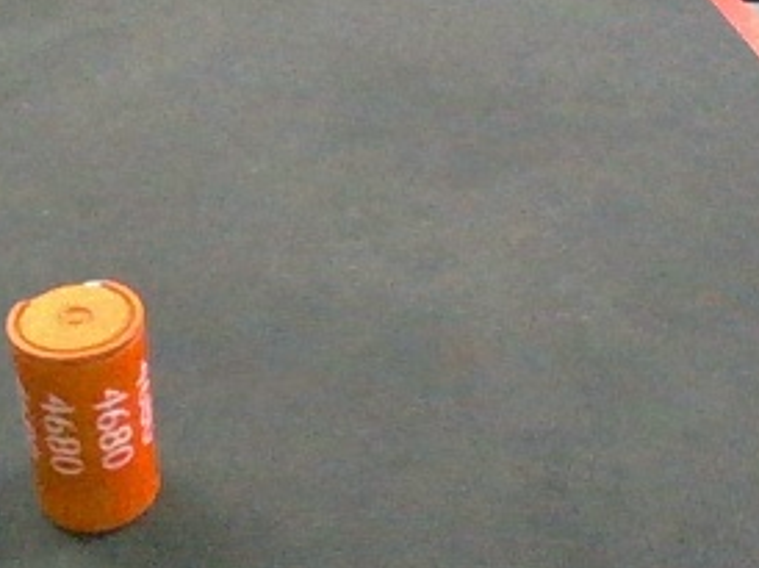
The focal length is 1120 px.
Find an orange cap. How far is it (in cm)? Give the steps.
Location: (87, 405)
Opposite edges: (69, 284), (110, 530)
Span in the image = √((110 - 69)² + (530 - 284)²) = 249 px
Actual span ≈ 8.9 cm
Distance from the camera = focal length · actual span / span in the image = 1120 · 8.9 / 249 = 40.0 cm
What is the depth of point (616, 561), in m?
0.39
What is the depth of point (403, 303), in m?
0.53
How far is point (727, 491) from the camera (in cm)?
42.4
